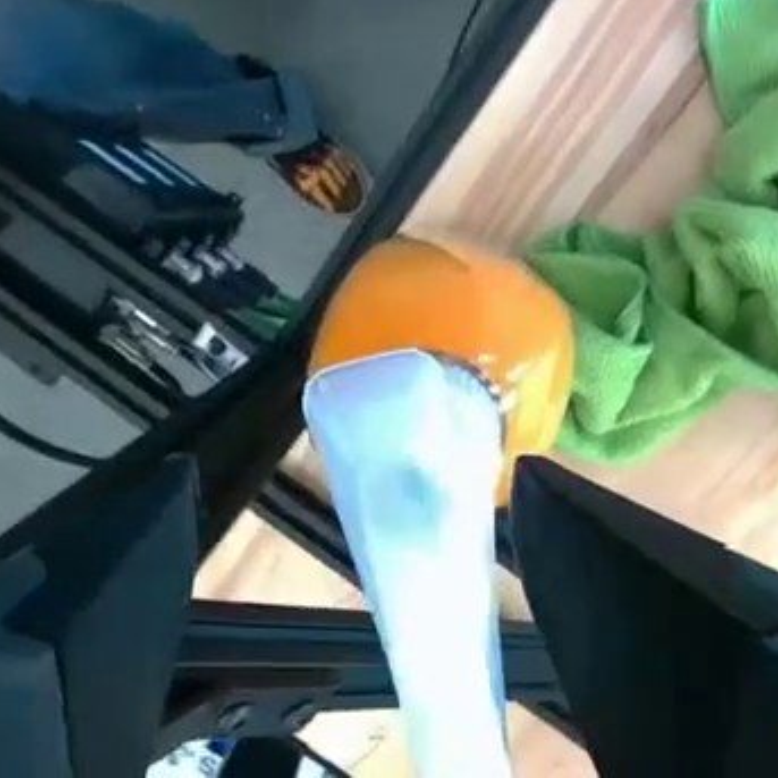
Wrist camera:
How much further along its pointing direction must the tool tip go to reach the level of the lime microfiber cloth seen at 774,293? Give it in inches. 6.4 inches
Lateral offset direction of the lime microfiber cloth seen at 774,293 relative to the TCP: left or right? Right
